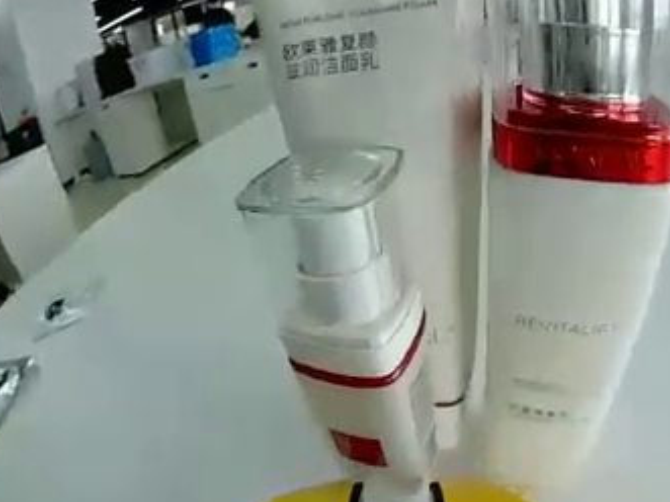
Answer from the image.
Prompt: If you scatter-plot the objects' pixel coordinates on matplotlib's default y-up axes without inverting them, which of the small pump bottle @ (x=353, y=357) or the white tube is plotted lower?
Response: The white tube

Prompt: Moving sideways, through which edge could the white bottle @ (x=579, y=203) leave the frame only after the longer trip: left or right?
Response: Left

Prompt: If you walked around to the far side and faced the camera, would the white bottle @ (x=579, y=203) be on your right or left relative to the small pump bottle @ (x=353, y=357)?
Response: Left

